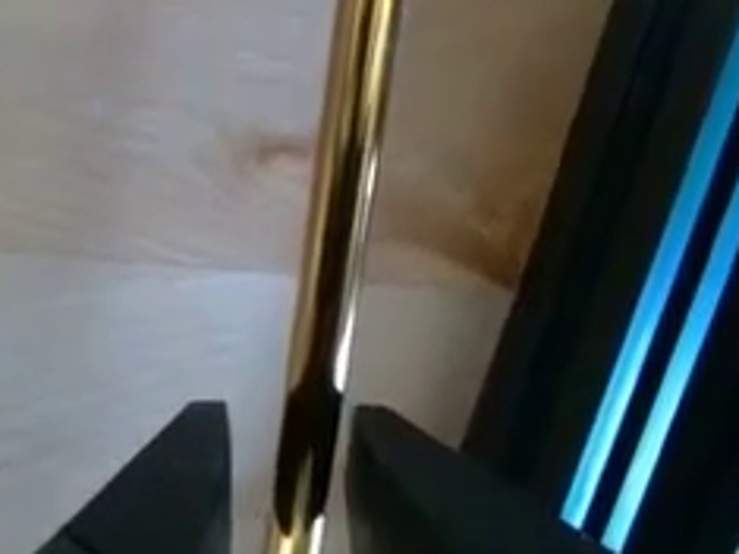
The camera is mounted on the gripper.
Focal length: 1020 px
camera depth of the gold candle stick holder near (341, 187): 0.10m
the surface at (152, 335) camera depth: 0.13m
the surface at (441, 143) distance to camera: 0.15m
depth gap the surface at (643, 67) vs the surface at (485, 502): 0.07m
